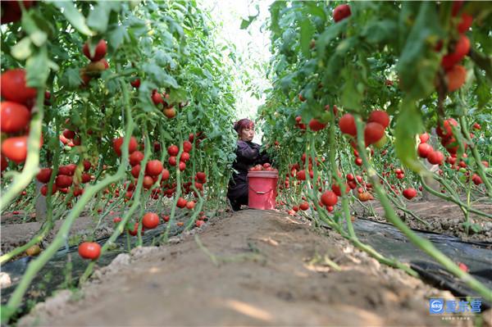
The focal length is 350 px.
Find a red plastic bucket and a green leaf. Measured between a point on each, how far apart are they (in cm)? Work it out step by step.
Red plastic bucket: pixel (261, 189), depth: about 291.4 cm
Green leaf: pixel (409, 136), depth: about 75.9 cm
Offset across the image: about 35.3 cm
Depth offset = 291.4 - 75.9 = 215.5 cm
Straight-line distance = sqrt(offset across the image^2 + depth offset^2) = sqrt(35.3^2 + 215.5^2) = 218.4 cm
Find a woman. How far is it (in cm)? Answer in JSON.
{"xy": [243, 163], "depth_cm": 339.6}
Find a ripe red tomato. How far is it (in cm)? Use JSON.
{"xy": [457, 53], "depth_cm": 72.0}
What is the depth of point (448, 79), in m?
0.757
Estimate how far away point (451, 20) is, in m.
0.719
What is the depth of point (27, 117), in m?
0.851
